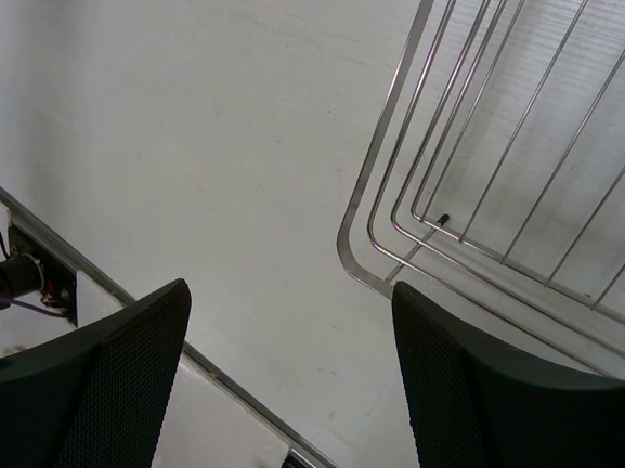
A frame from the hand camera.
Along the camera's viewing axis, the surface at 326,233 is 38.4 cm out.
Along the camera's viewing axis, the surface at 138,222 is 53.0 cm out.
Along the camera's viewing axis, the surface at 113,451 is 9.0 cm out.
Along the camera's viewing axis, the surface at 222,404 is 52.3 cm out.
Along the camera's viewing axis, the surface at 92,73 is 50.4 cm out.
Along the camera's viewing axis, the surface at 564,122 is 26.7 cm out.
